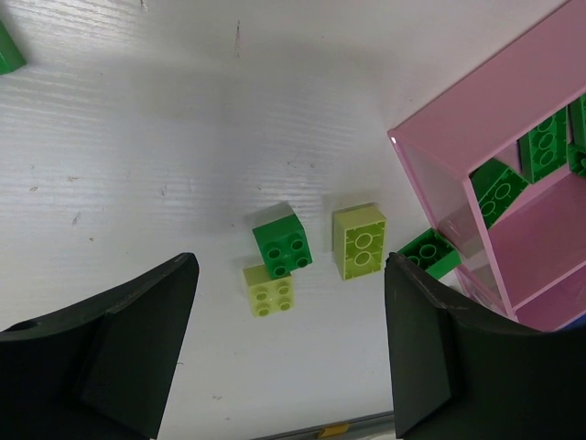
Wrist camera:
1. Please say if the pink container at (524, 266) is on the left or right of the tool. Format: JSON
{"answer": "right"}
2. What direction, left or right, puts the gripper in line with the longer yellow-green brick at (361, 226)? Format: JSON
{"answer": "right"}
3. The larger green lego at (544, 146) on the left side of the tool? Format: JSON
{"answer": false}
